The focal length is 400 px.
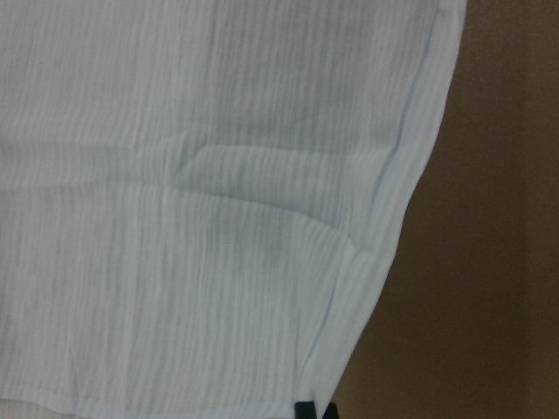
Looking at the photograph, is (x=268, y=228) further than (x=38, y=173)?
No

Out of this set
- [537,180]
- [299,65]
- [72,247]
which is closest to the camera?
[537,180]

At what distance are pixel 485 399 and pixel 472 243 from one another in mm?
72

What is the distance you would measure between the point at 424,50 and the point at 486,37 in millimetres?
29

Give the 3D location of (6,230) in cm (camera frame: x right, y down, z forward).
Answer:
(-16.2, 1.3, 23.8)

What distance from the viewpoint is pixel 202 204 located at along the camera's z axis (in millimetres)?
215

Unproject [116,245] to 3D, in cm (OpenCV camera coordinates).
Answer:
(-9.1, 2.1, 22.4)

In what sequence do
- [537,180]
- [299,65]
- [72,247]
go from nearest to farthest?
[537,180] < [299,65] < [72,247]

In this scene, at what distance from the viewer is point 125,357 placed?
0.222 m

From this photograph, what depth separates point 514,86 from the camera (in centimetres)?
18.8

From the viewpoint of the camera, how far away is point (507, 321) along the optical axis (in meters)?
0.186

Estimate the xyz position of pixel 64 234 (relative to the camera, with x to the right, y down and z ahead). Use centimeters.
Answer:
(-12.3, 1.5, 23.0)

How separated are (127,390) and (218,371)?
0.055 m

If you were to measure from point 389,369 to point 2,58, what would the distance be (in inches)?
11.14

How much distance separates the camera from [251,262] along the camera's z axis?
208 mm

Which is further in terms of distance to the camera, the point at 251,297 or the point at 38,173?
the point at 38,173

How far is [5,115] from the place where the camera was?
241mm

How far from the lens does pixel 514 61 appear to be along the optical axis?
0.189m

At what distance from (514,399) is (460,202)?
0.306 ft

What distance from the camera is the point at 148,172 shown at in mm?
221

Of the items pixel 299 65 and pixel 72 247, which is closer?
pixel 299 65

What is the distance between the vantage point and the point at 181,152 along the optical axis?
0.715ft

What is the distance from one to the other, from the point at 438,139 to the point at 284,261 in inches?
3.77
